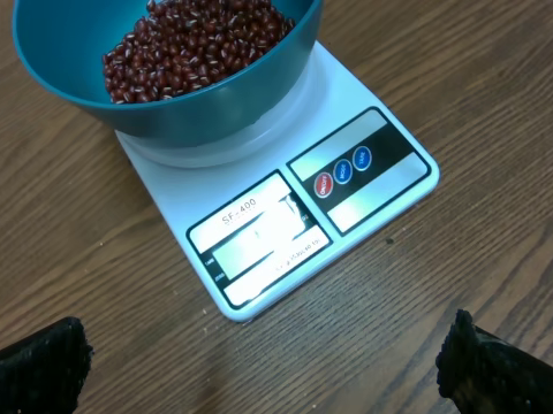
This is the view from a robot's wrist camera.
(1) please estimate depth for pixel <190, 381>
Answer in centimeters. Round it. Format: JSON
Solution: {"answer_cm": 21}
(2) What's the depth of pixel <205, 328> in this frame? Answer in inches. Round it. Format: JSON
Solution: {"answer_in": 9}
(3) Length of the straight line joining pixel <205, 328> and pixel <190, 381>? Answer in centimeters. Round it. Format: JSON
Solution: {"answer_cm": 3}
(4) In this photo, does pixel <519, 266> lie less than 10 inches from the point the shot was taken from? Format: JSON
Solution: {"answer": true}
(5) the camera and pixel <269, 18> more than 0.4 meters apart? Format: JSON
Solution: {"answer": false}
